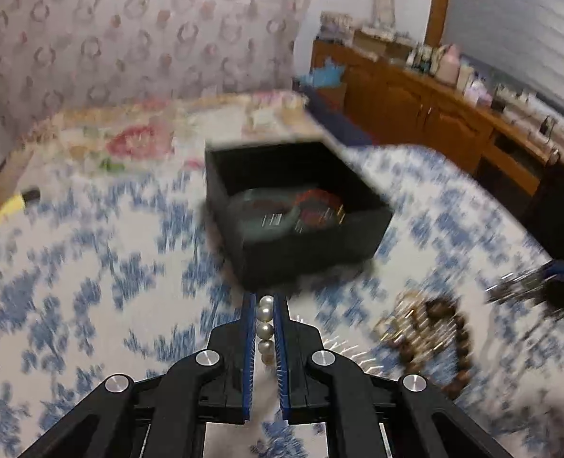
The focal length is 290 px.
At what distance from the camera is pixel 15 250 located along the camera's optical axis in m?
0.204

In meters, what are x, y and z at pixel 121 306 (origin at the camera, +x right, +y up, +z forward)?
(-0.120, -0.059, 0.192)

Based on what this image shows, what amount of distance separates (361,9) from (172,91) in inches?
63.80

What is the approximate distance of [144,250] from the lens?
23.5cm

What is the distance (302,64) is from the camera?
2.058m

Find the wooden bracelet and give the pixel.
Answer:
(445,339)

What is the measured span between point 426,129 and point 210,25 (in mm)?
1499

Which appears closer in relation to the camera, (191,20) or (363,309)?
(363,309)

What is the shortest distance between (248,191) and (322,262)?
4.58 inches

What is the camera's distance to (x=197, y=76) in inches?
70.15

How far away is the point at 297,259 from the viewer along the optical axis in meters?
0.216

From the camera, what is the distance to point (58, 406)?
12.4cm

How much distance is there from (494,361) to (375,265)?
14.8 cm

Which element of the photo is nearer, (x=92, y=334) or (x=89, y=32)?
(x=92, y=334)

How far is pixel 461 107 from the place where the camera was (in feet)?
3.731

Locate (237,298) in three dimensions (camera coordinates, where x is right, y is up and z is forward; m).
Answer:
(-0.033, -0.052, 0.215)

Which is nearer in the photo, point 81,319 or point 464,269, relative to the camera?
point 81,319

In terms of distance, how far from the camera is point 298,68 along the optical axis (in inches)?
81.44
